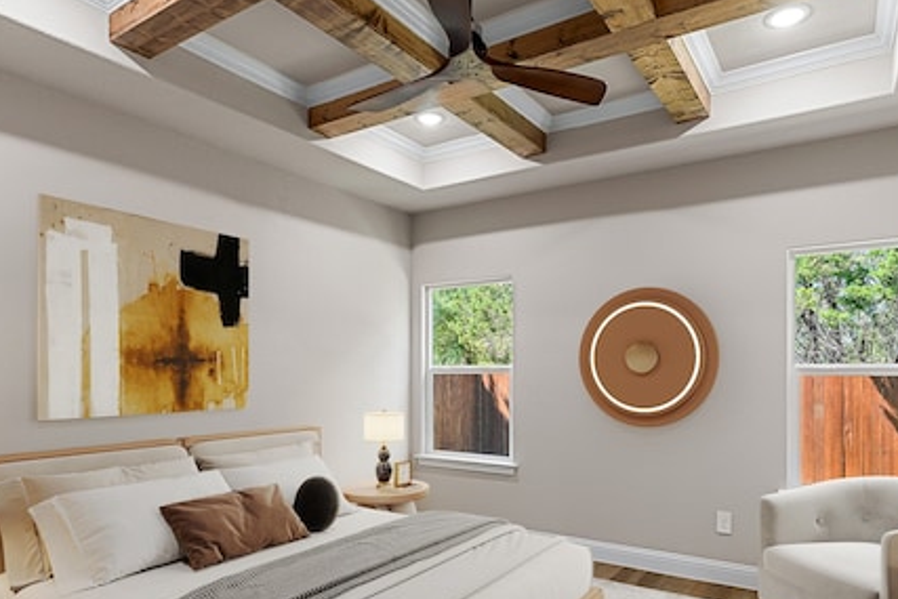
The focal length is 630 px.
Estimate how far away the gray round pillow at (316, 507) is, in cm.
325.2
